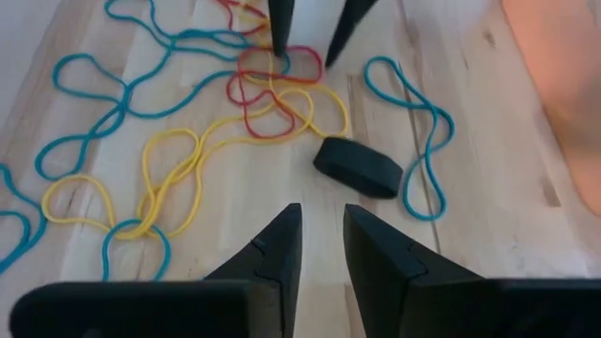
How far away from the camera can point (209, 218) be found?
190 millimetres

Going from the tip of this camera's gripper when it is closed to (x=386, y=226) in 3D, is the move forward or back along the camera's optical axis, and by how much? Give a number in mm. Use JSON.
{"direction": "back", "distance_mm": 23}

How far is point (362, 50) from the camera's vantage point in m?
0.25

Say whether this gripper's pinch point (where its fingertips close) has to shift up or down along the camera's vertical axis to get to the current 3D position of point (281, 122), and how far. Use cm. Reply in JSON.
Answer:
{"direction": "up", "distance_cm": 5.1}

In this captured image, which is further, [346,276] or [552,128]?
[552,128]

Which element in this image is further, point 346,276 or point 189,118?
point 189,118

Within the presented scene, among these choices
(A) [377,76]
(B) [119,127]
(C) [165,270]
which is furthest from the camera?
(A) [377,76]

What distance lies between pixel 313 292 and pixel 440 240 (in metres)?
0.08

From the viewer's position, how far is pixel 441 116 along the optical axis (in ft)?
0.74

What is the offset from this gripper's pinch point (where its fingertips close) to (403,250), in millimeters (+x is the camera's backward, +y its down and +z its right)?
(37, 1, 14)

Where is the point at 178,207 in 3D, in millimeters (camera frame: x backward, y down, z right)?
(-193, 25, -76)

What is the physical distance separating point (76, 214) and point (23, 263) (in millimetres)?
36

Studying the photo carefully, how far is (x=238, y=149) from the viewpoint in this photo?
0.21 m

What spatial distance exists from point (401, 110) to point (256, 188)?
0.397ft

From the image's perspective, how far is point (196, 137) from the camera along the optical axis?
0.21 meters

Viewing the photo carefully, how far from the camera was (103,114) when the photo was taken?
223 millimetres

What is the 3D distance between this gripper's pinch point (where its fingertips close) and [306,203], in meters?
0.09

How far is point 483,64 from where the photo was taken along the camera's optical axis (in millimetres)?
249

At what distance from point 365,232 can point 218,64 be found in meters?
0.21

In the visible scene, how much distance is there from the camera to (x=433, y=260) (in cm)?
6.8

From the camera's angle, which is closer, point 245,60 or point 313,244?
point 313,244

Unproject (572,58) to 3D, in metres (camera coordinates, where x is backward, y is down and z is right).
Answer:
(-0.205, -0.073, 0.185)

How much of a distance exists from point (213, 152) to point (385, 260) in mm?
163

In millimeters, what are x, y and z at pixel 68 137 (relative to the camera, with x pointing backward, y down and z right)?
(-213, -21, -162)

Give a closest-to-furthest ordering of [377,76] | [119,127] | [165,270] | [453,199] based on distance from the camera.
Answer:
[165,270] < [453,199] < [119,127] < [377,76]

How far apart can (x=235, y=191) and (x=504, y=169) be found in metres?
0.18

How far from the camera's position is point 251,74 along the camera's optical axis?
0.24m
